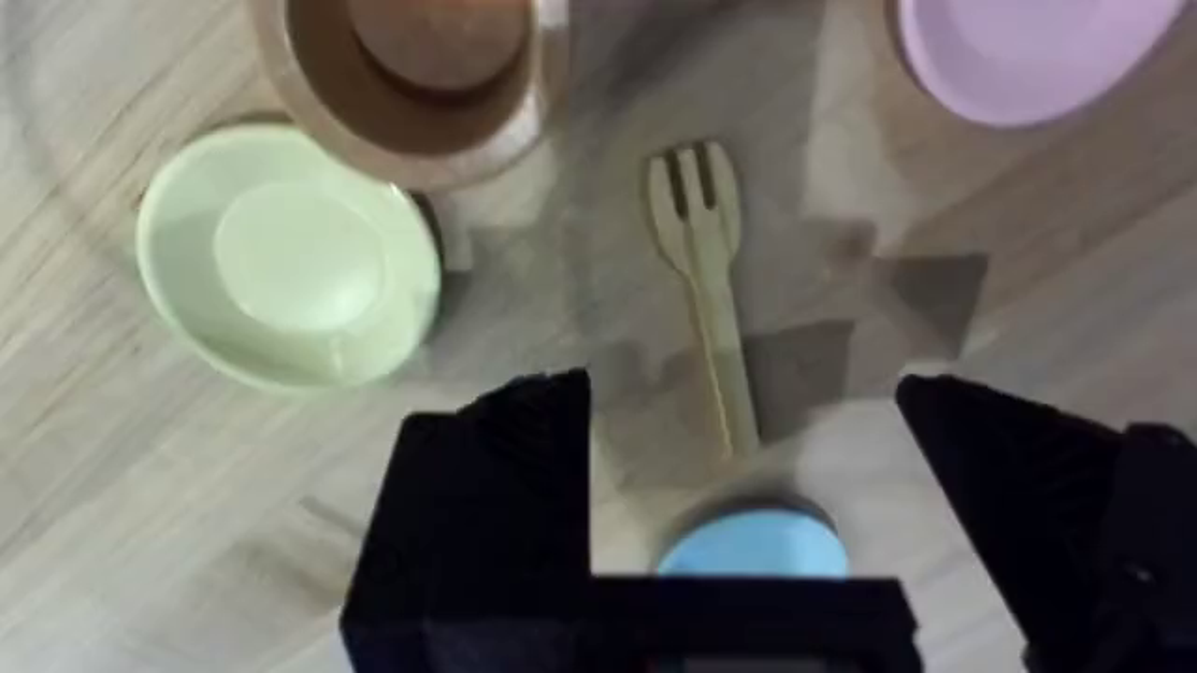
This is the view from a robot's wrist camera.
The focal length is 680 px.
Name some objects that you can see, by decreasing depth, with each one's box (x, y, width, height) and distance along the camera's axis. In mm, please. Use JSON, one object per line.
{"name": "blue plate", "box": [658, 508, 191, 70], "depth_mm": 266}
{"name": "wooden fork", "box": [647, 142, 112, 316], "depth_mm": 199}
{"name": "light green bowl", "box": [137, 125, 304, 268], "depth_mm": 196}
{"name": "pink plate", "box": [900, 0, 286, 127], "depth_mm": 186}
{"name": "brown wooden bowl", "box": [249, 0, 320, 189], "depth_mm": 142}

